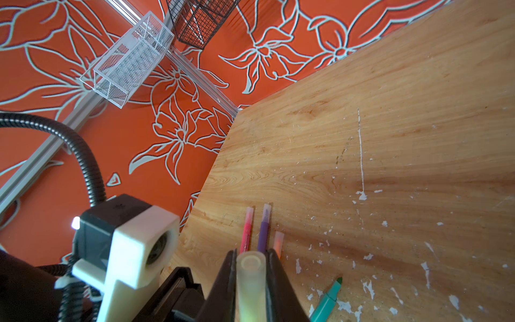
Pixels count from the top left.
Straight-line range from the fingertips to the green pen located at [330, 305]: 20.1 cm.
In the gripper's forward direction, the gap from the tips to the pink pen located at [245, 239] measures 20.4 cm.
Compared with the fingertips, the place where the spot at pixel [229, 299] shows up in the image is lower.
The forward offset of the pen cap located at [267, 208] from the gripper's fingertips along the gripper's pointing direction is 23.2 cm.
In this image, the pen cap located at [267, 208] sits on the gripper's right.
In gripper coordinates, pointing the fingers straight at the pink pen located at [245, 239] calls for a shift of 1.6 cm to the left and 22.6 cm down.
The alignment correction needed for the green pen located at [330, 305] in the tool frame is 9.6 cm to the right and 16.5 cm down.
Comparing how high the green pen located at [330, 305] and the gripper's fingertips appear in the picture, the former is lower.
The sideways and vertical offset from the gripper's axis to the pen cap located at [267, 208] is 2.9 cm to the right and 17.2 cm down.
